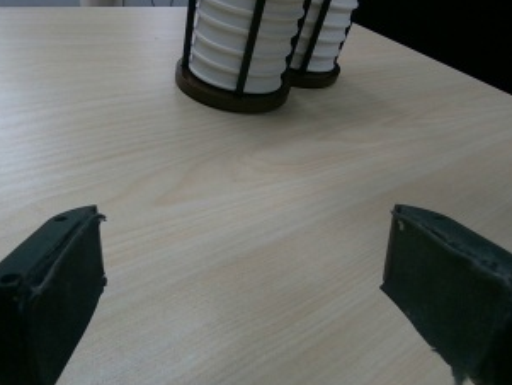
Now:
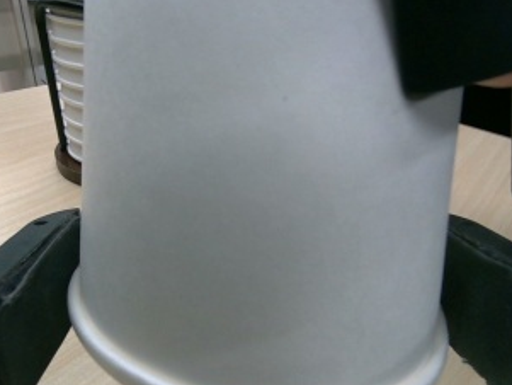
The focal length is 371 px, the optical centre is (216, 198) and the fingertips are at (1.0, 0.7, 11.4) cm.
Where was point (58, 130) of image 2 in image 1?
[185, 45]
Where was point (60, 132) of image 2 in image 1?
[186, 47]
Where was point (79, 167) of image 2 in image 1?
[197, 84]
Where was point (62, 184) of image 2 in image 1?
[177, 97]
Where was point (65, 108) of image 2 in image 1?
[199, 24]
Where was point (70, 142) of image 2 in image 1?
[193, 58]
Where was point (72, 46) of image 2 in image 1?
out of view
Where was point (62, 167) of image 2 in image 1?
[181, 81]
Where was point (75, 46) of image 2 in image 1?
out of view
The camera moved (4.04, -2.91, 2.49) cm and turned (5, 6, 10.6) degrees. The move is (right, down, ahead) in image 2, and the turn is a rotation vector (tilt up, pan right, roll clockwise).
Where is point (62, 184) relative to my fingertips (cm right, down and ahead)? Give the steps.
Match in image 1: (177, 97)
Lens distortion: small
With the camera's turn undone = (177, 97) rotated by (-5, -6, -10.6) degrees = (123, 142)
Shift in x = 123 − 62 = 61 px
Pixels from centre = 123 − 216 = -93 px
Depth = (focal length × move right − pixels from centre × move ahead) / shift = (371 × 4.04 − (-93) × 2.49) / 61 = (1498.84 − (-231.57)) / 61 = 1730.41 / 61 = 28.4 cm
Right of the camera = (x − centre x) × depth / focal length = (62 − 216) × 28.4 / 371 = -11.8 cm
Down from the camera = (y − centre y) × depth / focal length = (184 − 198) × 28.4 / 371 = -1.1 cm
Offset = (right, down, depth) − fingertips = (-11.8, -1.1, 28.4) − (1.0, 0.7, 11.4) = (-12.8, -1.8, 17.0) cm
Between the fingers? no
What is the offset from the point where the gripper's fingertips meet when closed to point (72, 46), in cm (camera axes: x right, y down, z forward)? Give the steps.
Match in image 1: out of view, so can't triangulate
Depth ≈ 24.1 cm
Right of the camera = (x − centre x) × depth / focal length = (72 − 216) × 24.1 / 371 = -9.4 cm
Down from the camera = (y − centre y) × depth / focal length = (46 − 198) × 24.1 / 371 = -9.9 cm
Offset = (right, down, depth) − fingertips = (-9.4, -9.9, 24.1) − (1.0, 0.7, 11.4) = (-10.4, -10.6, 12.7) cm
Between the fingers? no
